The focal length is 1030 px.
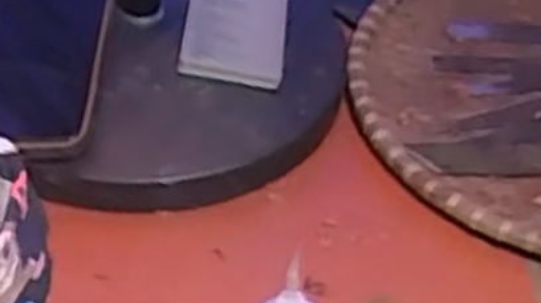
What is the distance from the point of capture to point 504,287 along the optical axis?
0.58 metres

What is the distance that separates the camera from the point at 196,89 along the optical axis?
64.5cm

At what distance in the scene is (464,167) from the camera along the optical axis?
647mm

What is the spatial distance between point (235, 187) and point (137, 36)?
117 millimetres

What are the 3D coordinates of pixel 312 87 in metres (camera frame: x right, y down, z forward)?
(0.026, -0.040, 0.645)

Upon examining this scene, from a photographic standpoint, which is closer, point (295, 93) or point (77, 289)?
point (77, 289)

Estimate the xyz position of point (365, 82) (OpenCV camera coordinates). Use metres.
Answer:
(0.062, -0.045, 0.676)

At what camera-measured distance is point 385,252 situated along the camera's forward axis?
2.000 ft

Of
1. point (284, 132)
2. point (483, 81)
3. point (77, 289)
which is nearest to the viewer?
point (77, 289)

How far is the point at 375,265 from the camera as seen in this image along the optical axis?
1.985 ft

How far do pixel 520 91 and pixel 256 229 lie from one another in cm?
22.1

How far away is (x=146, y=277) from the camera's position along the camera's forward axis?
576 millimetres

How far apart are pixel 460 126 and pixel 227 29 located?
16.6cm

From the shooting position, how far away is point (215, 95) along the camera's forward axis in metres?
0.64

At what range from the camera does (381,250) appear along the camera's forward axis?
61.1 cm

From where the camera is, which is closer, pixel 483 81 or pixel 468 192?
pixel 468 192

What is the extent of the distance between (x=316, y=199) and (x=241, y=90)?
82 mm

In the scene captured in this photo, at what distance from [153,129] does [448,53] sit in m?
0.23

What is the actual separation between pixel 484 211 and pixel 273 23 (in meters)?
0.17

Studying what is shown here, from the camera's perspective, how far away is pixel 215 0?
667 millimetres

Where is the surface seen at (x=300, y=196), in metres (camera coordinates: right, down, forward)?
(0.018, 0.027, 0.628)

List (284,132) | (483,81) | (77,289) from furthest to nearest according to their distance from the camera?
(483,81), (284,132), (77,289)

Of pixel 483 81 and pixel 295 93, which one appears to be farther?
pixel 483 81
